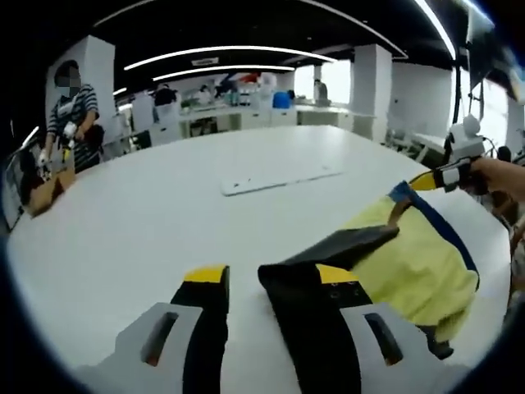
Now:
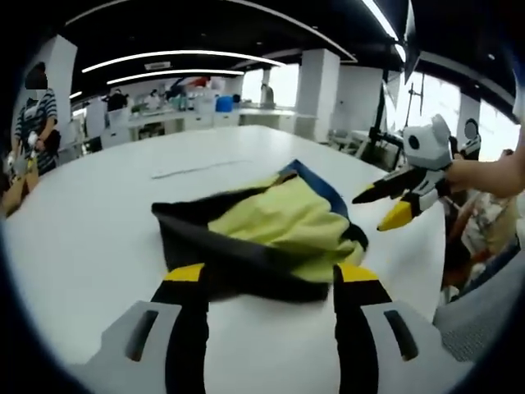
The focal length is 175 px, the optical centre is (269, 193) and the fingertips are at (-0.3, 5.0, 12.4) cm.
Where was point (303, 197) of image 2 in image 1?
[436, 243]
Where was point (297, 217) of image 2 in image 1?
[446, 277]
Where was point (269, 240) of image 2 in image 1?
[429, 317]
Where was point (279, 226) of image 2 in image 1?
[428, 291]
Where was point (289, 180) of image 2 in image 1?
[406, 213]
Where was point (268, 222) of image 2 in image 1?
[413, 284]
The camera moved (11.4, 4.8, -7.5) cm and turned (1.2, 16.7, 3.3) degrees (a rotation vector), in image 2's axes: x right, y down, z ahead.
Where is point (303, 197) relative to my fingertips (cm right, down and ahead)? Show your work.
Match in image 1: (436, 243)
Lens distortion: too large to triangulate
Depth by eye ~ 25.5 cm
Right of the camera = (x - centre x) * depth / focal length = (303 - 269) * 25.5 / 175 = 5.0 cm
Down from the camera = (y - centre y) * depth / focal length = (197 - 193) * 25.5 / 175 = 0.6 cm
Offset = (right, down, depth) - fingertips = (5.0, 0.6, 25.5) - (-0.3, 5.0, 12.4) = (5.3, -4.4, 13.1) cm
If I closed now, would that point be between the fingertips? no
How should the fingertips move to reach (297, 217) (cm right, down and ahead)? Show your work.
Match in image 1: (446, 277)
Lens distortion: too large to triangulate
Depth by eye ~ 21.2 cm
Right of the camera = (x - centre x) * depth / focal length = (297 - 269) * 21.2 / 175 = 3.4 cm
Down from the camera = (y - centre y) * depth / focal length = (217 - 193) * 21.2 / 175 = 2.9 cm
Offset = (right, down, depth) - fingertips = (3.4, 2.9, 21.2) - (-0.3, 5.0, 12.4) = (3.7, -2.1, 8.8) cm
If I closed now, would that point be between the fingertips? no
